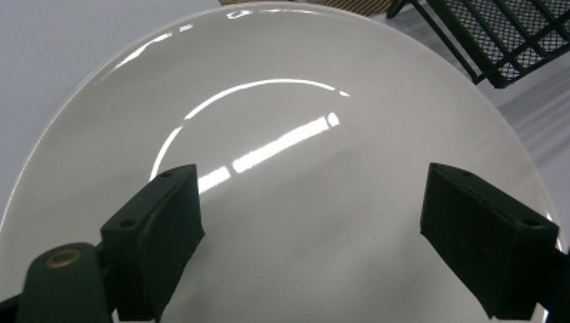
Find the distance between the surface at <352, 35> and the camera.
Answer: 149 millimetres
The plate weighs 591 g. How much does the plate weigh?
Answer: 591 g
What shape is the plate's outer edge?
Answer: The plate's outer edge is round.
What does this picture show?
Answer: A close-up view of a glossy white plate between two dark gripper fingers, with part of a dark mesh or wire object in the top right corner.
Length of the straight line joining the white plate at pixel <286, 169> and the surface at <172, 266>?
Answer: 73 millimetres
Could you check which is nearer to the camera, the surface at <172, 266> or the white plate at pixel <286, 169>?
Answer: the surface at <172, 266>
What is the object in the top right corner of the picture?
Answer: A dark mesh or wire object
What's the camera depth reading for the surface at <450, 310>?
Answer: 129 millimetres
